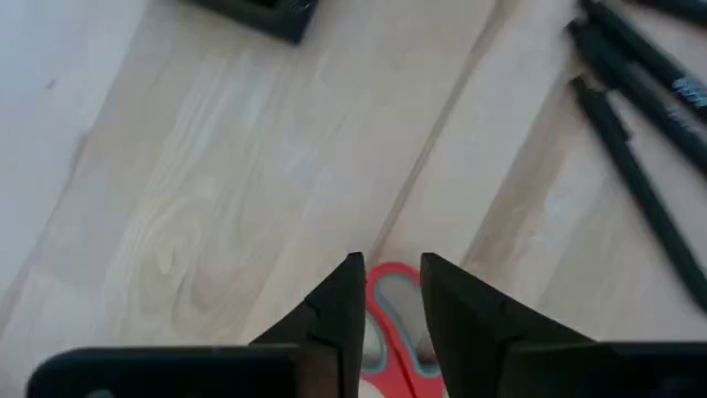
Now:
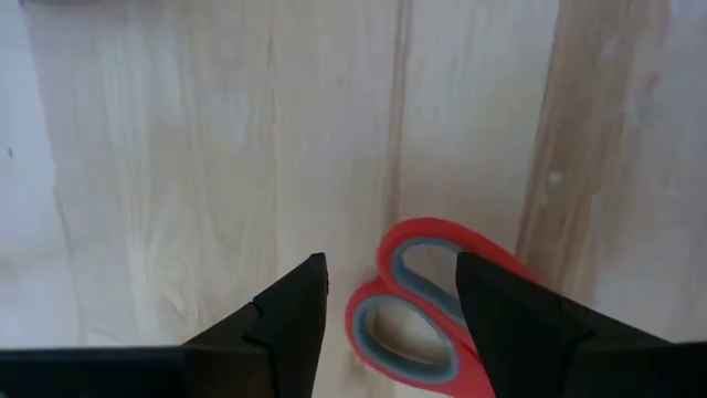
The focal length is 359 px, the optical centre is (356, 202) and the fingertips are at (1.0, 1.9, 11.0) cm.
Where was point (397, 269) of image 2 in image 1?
[376, 293]
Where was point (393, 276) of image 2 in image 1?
[374, 298]
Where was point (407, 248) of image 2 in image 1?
[384, 280]
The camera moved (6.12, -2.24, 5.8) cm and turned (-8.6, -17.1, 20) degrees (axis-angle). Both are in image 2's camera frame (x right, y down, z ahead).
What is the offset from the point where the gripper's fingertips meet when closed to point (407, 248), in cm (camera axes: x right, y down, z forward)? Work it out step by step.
In image 1: (384, 280)
Lens distortion: small
Corrected for the turn = (384, 280) rotated by (8.6, 17.1, -20) degrees = (512, 195)
Shift in x = 512 - 407 = 105 px
Pixels from centre = 512 - 356 = 156 px
Depth = (focal length × move right - pixels from centre × move ahead) / shift = (359 × 6.12 - 156 × 5.8) / 105 = (2197.08 - 904.8) / 105 = 1292.28 / 105 = 12.3 cm
Right of the camera = (x - centre x) × depth / focal length = (407 - 356) × 12.3 / 359 = 1.7 cm
Down from the camera = (y - centre y) × depth / focal length = (248 - 202) × 12.3 / 359 = 1.6 cm
From the fingertips = (right, down, depth) - fingertips = (1.7, 1.6, 12.3) - (1.0, 1.9, 11.0) = (0.7, -0.3, 1.3) cm
Would closing now pinch that exact spot? maybe
